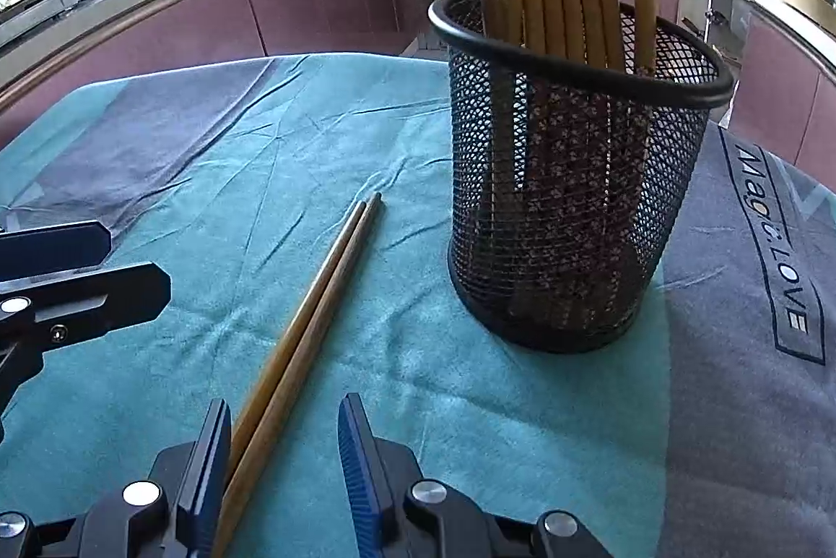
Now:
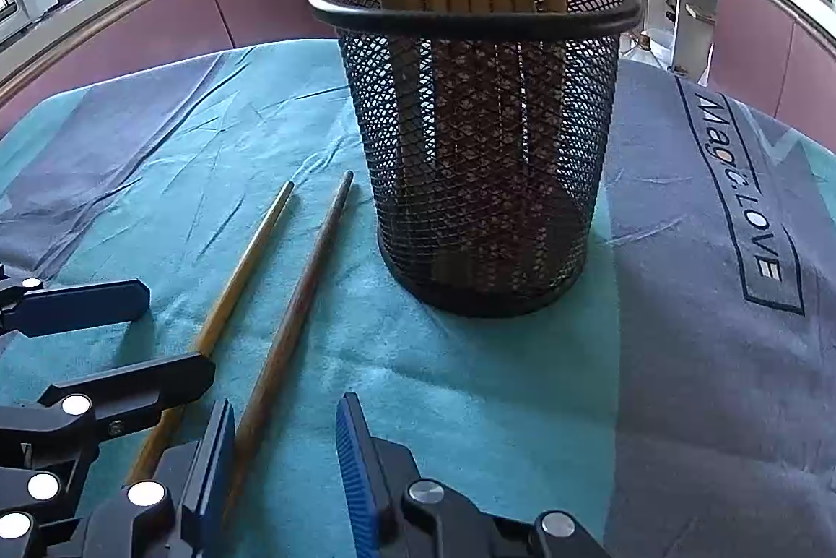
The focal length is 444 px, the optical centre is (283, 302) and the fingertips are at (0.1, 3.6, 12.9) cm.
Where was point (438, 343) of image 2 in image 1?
[511, 376]
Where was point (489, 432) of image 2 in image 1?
[556, 465]
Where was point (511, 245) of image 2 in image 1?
[587, 285]
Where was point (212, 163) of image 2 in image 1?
[268, 171]
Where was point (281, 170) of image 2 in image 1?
[343, 186]
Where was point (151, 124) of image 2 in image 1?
[198, 125]
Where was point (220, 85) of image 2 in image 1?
[272, 91]
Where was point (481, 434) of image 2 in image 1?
[549, 467]
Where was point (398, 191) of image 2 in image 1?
[481, 222]
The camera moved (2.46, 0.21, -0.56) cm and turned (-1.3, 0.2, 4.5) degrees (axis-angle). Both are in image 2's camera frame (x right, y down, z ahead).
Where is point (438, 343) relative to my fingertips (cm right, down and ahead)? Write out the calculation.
In image 1: (511, 376)
Lens distortion: too large to triangulate
Estimated depth ≈ 13.4 cm
Right of the camera ≈ 4.9 cm
Down from the camera ≈ 1.3 cm
Offset = (right, down, depth) − fingertips = (4.9, 1.3, 13.4) − (0.1, 3.6, 12.9) = (4.8, -2.3, 0.5) cm
Would closing now pinch that exact spot? no
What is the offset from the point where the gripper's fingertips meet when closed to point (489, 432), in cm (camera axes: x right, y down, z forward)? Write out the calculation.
In image 1: (556, 465)
Lens distortion: too large to triangulate
Estimated depth ≈ 11.2 cm
Right of the camera ≈ 5.8 cm
Down from the camera ≈ 3.7 cm
Offset = (right, down, depth) − fingertips = (5.8, 3.7, 11.2) − (0.1, 3.6, 12.9) = (5.7, 0.1, -1.7) cm
Would closing now pinch that exact spot? no
